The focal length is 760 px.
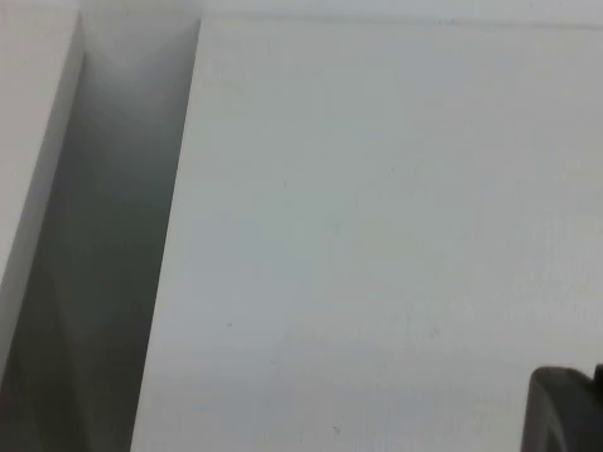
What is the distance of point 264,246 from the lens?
1.226 ft

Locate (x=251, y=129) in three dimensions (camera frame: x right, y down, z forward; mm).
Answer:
(-30, -57, 450)

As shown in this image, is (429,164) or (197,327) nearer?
(197,327)

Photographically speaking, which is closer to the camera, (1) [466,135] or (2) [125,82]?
(1) [466,135]

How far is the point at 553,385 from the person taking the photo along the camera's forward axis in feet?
0.339

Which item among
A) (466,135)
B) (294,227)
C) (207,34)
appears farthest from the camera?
(207,34)

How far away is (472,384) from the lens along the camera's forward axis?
317mm

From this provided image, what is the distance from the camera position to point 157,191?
650mm

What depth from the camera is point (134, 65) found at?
1.887 feet

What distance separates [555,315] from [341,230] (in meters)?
0.109

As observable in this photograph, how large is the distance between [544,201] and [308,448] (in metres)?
0.205

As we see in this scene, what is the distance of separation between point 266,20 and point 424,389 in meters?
0.336

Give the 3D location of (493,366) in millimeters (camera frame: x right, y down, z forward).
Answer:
(81, 60, 325)

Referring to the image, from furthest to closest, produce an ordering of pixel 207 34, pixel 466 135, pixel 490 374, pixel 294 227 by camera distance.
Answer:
pixel 207 34 → pixel 466 135 → pixel 294 227 → pixel 490 374

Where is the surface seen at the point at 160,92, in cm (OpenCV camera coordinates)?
(-10.9, -10.4, 59.2)

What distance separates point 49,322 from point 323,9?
1.229ft

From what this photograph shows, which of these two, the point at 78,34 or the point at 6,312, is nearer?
the point at 6,312

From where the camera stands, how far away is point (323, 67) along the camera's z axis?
1.680 ft

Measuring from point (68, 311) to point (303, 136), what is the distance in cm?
38.4

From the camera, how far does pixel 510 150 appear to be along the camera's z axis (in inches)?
17.77

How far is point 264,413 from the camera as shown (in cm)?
29.9

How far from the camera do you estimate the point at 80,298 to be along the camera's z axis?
2.362ft

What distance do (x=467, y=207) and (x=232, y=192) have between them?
125mm
